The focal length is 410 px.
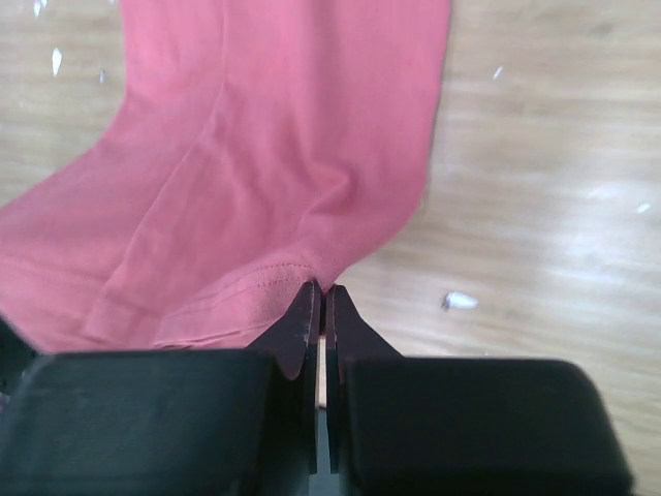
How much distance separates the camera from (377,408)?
32 millimetres

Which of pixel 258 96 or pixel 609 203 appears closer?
pixel 609 203

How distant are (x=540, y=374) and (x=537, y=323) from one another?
0.221m

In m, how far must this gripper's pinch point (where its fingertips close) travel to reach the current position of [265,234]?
0.111

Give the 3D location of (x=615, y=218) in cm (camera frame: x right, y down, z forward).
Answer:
(14.7, -1.5, 20.7)

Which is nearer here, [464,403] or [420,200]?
[464,403]

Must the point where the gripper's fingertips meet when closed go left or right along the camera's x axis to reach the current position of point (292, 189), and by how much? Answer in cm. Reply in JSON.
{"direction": "left", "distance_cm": 2.1}

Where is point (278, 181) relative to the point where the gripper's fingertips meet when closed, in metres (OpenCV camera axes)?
(-0.030, -0.058, 0.098)

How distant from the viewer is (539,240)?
221 millimetres

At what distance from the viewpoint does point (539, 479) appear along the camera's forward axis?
0.093ft

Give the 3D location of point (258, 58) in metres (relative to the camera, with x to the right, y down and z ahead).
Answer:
(-0.046, -0.118, 0.250)

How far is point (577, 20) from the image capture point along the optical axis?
199 mm

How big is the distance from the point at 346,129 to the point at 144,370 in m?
0.218

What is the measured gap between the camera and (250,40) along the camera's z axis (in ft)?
0.823

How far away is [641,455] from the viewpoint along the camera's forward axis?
0.725 ft

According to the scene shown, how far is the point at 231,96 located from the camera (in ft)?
0.850

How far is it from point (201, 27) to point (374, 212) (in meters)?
0.168

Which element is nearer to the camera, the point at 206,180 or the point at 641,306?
the point at 641,306

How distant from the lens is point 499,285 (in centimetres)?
23.1

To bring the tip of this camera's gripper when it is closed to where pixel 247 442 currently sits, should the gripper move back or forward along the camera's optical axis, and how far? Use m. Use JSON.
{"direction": "back", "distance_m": 0.117}

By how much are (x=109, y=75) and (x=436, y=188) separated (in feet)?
0.823

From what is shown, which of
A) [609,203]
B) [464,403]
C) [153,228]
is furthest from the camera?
[153,228]

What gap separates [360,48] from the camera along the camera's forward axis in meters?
0.229

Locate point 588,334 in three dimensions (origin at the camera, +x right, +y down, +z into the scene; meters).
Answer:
(0.141, 0.048, 0.220)

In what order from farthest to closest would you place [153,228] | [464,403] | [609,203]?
[153,228], [609,203], [464,403]

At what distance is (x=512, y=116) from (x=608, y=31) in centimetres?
5.6

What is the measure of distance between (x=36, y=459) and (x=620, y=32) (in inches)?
10.22
